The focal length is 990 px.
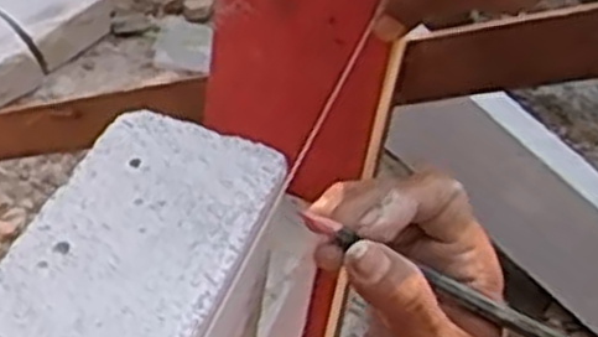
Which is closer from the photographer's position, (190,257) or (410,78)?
(190,257)

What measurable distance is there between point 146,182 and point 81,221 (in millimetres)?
32

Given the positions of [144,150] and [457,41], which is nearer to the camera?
[144,150]

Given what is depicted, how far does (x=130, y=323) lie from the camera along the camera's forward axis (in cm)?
32.0

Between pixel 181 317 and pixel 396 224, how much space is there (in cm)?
9.8

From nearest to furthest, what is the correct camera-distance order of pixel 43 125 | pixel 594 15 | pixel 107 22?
pixel 594 15, pixel 43 125, pixel 107 22

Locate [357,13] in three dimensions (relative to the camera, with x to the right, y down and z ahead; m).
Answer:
(0.030, -0.080, 0.513)

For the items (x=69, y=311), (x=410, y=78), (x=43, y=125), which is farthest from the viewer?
(x=43, y=125)

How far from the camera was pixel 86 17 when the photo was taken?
1.49m

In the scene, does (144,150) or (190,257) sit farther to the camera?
(144,150)

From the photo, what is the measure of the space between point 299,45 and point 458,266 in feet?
0.62

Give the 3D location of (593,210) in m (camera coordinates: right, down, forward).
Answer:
(0.332, 0.047, 1.137)

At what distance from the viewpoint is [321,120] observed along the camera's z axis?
56.3 centimetres

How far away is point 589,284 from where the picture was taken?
1.16 m

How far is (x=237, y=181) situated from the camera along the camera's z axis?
0.38 m

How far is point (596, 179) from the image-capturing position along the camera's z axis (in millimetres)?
1156

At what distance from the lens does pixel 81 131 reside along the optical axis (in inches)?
29.60

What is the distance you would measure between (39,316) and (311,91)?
10.66 inches

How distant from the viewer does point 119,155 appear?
382 millimetres

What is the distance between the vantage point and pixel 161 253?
345mm

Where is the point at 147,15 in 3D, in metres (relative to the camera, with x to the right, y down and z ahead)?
(-0.237, -0.240, 1.540)

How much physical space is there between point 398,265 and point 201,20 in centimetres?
122.2

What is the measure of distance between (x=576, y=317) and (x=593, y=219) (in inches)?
4.79
